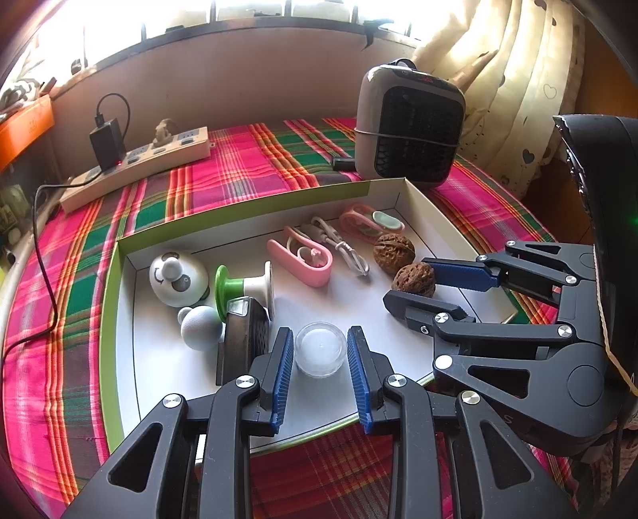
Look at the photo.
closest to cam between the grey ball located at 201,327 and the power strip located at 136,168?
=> grey ball
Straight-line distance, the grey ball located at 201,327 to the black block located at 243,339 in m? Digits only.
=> 0.027
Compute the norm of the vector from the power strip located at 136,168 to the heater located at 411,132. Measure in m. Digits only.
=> 0.330
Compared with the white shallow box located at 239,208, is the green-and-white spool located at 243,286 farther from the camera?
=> no
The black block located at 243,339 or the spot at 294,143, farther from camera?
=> spot at 294,143
